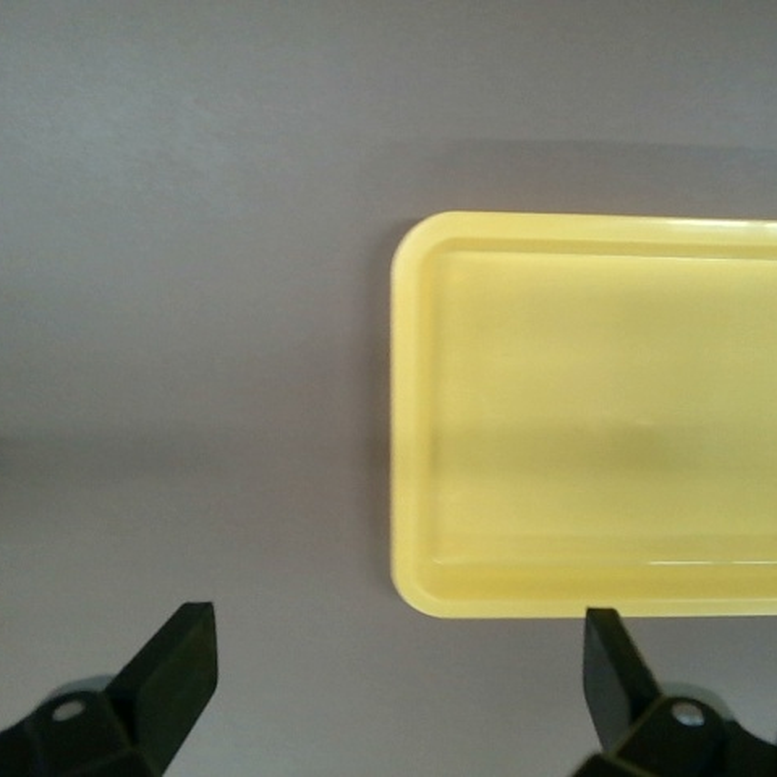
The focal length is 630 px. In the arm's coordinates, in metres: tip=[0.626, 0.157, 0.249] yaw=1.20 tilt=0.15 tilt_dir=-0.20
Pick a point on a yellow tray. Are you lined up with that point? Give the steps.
Yellow tray: at (658, 413)
Spot straight below the gripper: (416, 395)
Gap right in the image ≈ 0.162 m
Gap up in the image ≈ -0.025 m
Image right, in the arm's axes = (cos(yaw), sin(yaw)) = (cos(1.20), sin(1.20)) = (0.362, 0.932)
Image up, in the arm's axes = (-sin(yaw), cos(yaw)) = (-0.932, 0.362)
Move = gap right · image right + gap up · image up = 0.162 · (0.362, 0.932) + (-0.025) · (-0.932, 0.362) = (0.082, 0.142) m
Target = tip + move = (0.626, 0.157) + (0.082, 0.142) = (0.708, 0.299) m
Length of the move = √(0.082² + 0.142²) = 0.164 m
Lined up (within 0.02 m)? 0.164 ≥ 0.02, so no
